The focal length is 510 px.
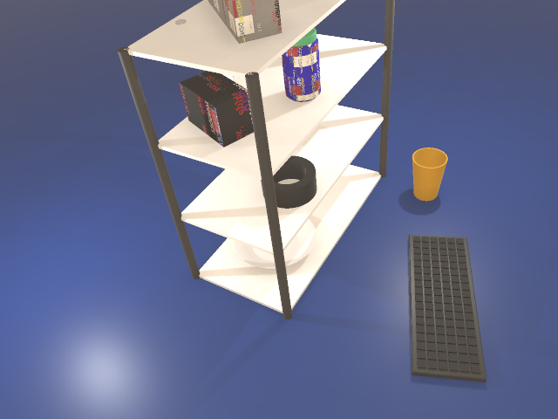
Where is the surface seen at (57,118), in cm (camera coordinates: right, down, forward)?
(-78.4, -32.2, 179.9)

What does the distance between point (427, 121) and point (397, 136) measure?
0.121 meters

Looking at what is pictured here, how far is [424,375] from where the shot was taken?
941mm

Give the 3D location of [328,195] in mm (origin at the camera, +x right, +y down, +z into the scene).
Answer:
(129, -38, 1337)

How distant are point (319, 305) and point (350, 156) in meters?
0.338

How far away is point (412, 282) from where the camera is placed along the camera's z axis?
3.578ft

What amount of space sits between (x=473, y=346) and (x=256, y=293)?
0.452 metres

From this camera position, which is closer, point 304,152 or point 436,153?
point 304,152

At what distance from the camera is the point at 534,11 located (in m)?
2.044

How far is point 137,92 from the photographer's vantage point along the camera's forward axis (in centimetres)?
85.4

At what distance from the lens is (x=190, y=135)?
3.092 feet

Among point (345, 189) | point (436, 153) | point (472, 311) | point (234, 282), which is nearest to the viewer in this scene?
point (472, 311)

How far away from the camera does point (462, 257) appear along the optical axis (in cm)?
112.4

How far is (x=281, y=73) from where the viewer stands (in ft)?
3.559

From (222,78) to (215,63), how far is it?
0.585 feet

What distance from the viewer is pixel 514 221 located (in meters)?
1.211

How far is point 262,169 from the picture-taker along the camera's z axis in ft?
2.637

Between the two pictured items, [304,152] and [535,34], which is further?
[535,34]

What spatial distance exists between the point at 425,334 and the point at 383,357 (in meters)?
0.096

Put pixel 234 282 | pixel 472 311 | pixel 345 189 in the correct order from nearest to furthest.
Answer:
pixel 472 311 → pixel 234 282 → pixel 345 189

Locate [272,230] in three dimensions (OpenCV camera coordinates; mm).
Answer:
(-11, 38, 895)

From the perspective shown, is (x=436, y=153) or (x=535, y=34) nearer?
(x=436, y=153)

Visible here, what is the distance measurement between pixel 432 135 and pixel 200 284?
812 mm
